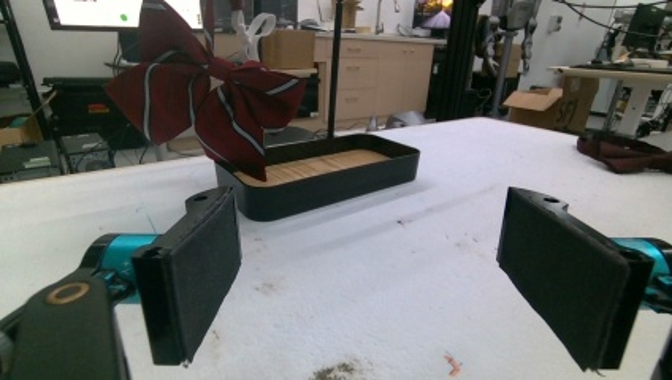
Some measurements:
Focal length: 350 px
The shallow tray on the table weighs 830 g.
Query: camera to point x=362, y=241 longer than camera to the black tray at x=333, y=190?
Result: No.
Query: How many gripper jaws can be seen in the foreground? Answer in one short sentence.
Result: There are two gripper jaws in the foreground.
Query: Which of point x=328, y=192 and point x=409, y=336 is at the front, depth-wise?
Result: point x=409, y=336
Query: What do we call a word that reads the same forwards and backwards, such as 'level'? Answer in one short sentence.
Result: Such a word is called a palindrome.
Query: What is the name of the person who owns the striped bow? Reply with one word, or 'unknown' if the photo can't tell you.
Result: Unknown
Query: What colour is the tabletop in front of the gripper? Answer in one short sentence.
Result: The tabletop is white.
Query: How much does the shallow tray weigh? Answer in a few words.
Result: 830 g
